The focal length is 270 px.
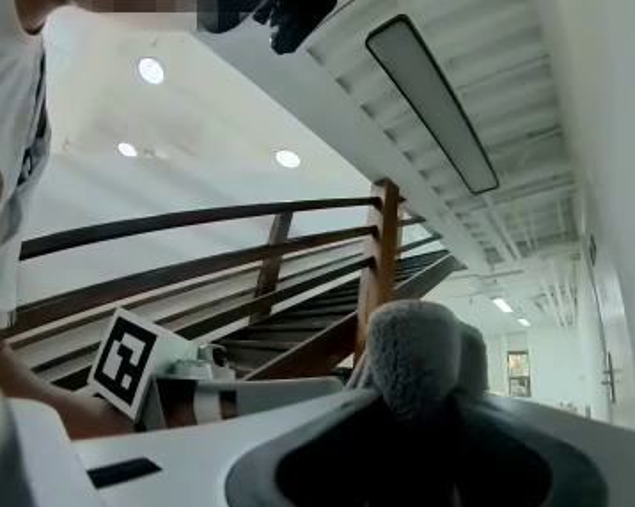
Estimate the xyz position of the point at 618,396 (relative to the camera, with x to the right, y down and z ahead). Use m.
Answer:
(1.579, 0.846, 0.745)

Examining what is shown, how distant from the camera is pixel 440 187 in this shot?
2.23 m

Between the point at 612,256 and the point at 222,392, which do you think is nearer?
the point at 222,392

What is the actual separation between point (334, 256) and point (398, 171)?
1776 millimetres

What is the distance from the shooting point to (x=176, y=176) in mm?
2583

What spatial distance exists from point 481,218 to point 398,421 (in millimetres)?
2461

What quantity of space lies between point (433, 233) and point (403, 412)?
264.8 centimetres

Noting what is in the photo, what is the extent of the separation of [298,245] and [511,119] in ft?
5.30

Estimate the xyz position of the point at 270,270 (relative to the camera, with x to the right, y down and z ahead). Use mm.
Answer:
(-479, 169, 2833)

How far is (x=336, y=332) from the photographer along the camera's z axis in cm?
147.6

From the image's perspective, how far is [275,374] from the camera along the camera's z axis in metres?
1.20

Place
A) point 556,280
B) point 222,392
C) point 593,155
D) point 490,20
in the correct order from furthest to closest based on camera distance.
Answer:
1. point 556,280
2. point 490,20
3. point 593,155
4. point 222,392

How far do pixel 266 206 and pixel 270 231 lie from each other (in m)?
1.82

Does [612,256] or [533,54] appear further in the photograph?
[533,54]

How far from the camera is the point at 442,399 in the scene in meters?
0.08

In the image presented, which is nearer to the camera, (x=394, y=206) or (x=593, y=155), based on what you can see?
(x=593, y=155)

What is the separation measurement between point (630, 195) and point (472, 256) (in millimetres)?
2664

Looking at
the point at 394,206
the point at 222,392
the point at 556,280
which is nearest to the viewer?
the point at 222,392

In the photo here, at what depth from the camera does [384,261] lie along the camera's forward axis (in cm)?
165.4

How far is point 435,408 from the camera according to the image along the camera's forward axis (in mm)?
79

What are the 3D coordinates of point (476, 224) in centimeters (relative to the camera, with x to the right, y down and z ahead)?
(173.7, -34.3, 259.6)

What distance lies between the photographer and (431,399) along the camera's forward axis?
79 millimetres

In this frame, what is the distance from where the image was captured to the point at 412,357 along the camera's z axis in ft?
0.28
